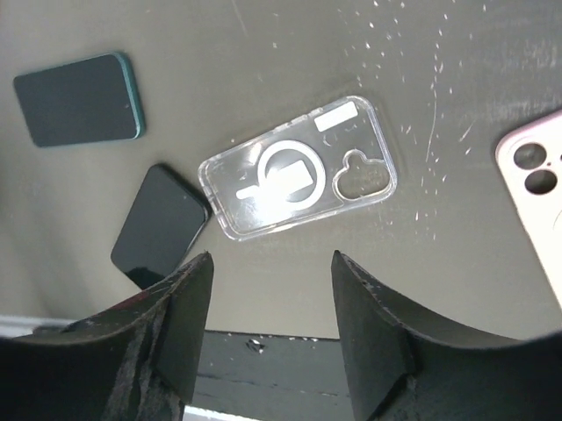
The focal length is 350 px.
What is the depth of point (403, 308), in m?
0.088
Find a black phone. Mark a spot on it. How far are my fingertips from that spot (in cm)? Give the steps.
Where the fingertips would meet: pixel (272, 260), depth ~ 14.9 cm
Black phone: pixel (169, 215), depth ~ 32.0 cm
Forward = object depth - fingertip depth = 32.0 - 14.9 = 17.1 cm
Right of the fingertips ~ -10.0 cm
Down from the fingertips ~ -1.8 cm
Straight-line distance = sqrt(forward**2 + right**2 + down**2) = sqrt(17.1**2 + (-10.0)**2 + (-1.8)**2) = 19.9 cm
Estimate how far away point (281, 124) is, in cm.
25.8
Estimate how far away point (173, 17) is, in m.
0.258
